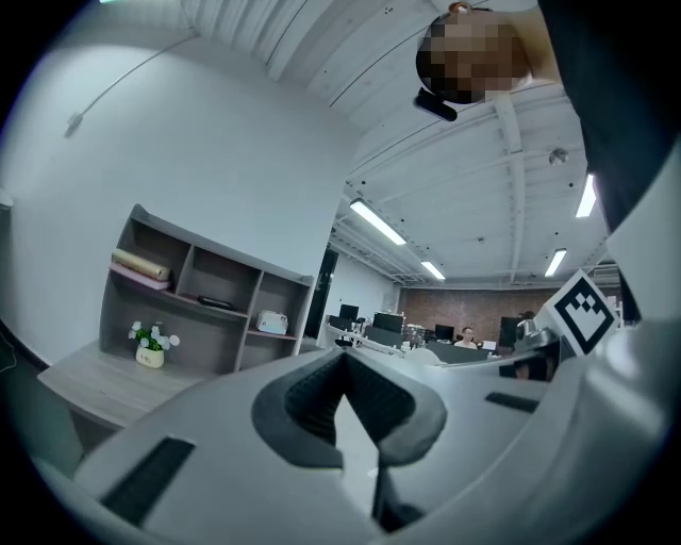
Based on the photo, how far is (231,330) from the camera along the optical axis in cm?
67.3

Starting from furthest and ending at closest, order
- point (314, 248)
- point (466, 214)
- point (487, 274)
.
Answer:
point (487, 274), point (466, 214), point (314, 248)

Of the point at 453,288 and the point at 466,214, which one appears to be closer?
the point at 466,214

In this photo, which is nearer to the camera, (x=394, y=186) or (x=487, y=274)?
(x=394, y=186)

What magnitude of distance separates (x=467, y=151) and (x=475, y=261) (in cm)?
320.7

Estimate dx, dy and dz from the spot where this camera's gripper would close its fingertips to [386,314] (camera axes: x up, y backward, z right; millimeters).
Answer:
(-775, -2964, 901)

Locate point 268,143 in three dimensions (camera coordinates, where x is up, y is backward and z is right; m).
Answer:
(0.800, -0.775, -0.445)

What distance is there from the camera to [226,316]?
2.177 ft

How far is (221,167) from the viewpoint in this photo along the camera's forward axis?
62.7 cm

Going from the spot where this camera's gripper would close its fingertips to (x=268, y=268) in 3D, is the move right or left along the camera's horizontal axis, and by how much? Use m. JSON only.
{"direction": "left", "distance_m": 0.368}

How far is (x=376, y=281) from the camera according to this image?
18.426 ft

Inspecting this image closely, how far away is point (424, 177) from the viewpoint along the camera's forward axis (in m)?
1.721

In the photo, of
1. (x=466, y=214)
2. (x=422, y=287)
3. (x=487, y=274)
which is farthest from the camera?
(x=422, y=287)

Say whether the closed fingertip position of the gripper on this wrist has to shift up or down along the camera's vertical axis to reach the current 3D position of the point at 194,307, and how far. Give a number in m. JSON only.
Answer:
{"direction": "down", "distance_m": 0.102}

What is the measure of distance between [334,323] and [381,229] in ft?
8.962

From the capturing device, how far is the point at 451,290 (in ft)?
16.219

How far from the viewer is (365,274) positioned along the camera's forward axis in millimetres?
5353

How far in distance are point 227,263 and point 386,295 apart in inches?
217.19

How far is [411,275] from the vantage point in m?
5.076

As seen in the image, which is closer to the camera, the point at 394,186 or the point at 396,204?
the point at 394,186

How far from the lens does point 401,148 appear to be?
1431 millimetres

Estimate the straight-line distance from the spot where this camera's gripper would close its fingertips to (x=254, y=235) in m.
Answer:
0.833

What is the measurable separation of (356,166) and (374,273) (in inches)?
162.30

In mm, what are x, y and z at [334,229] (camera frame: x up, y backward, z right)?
(947, -3386, -141)

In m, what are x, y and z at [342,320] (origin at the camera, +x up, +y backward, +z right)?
(-1.216, -3.962, 0.023)

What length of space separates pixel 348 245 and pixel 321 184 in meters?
3.445

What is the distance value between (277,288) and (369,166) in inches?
73.75
